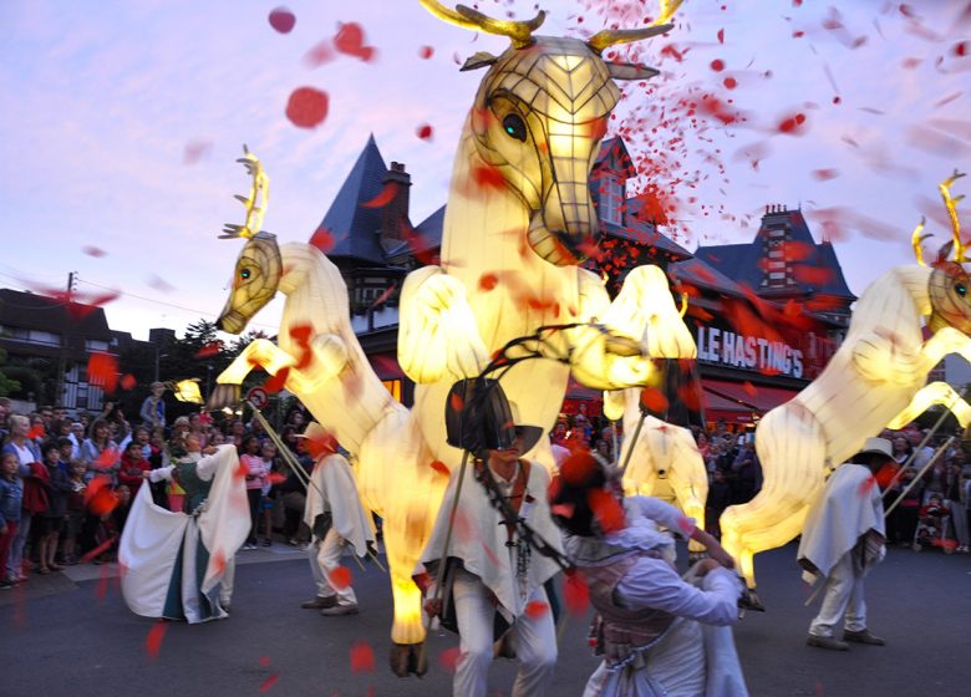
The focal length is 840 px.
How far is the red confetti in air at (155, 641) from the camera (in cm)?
650.0
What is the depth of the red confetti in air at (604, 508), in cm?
274.0
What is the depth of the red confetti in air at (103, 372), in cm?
550.4
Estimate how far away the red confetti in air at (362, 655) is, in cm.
587.1
